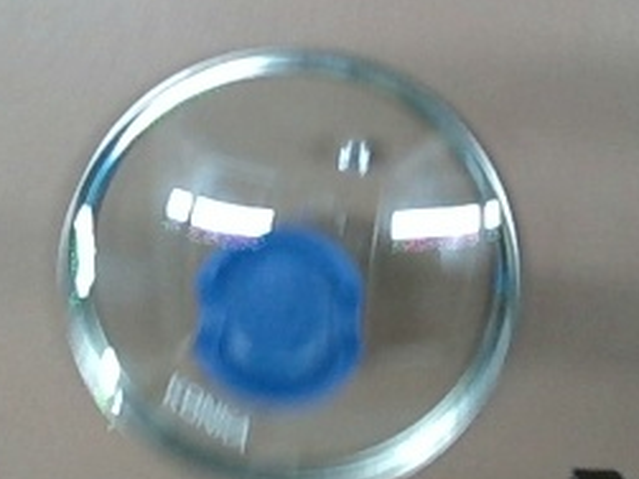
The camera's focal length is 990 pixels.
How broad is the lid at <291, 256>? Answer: 0.174 meters
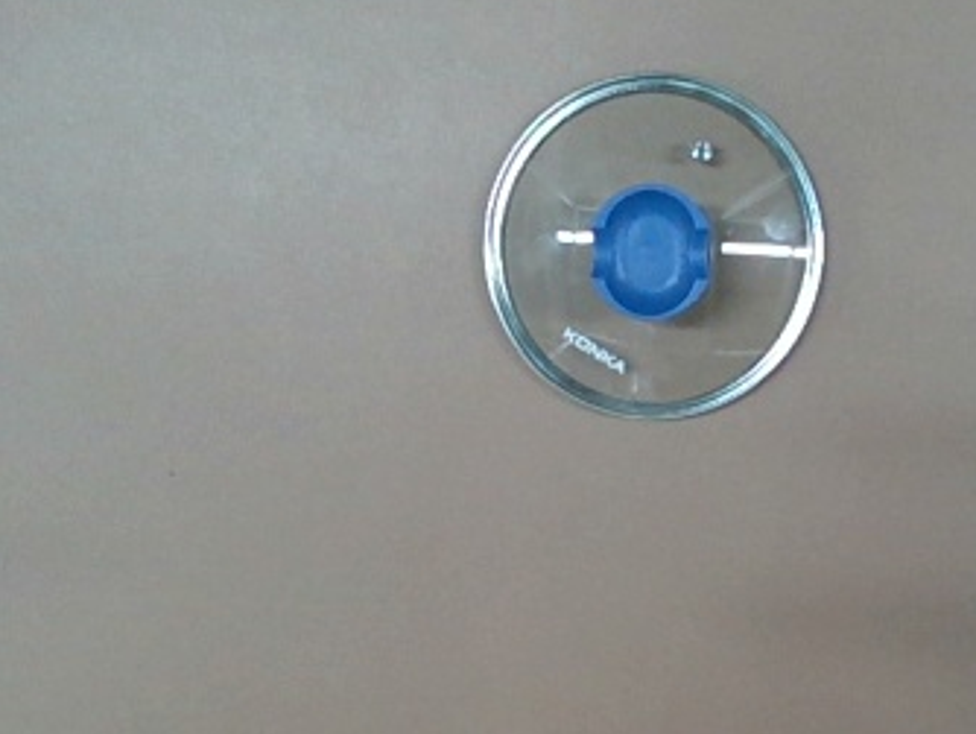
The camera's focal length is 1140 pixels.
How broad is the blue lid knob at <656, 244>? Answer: 0.055 meters
